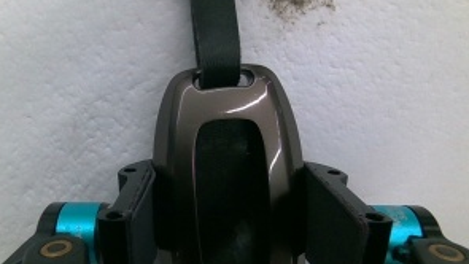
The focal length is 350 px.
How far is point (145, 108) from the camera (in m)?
0.10
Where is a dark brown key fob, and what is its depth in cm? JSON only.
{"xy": [228, 220], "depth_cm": 8.6}
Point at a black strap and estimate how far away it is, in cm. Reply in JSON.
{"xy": [213, 24], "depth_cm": 8.1}
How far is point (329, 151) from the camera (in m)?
0.11
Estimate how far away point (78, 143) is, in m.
0.11
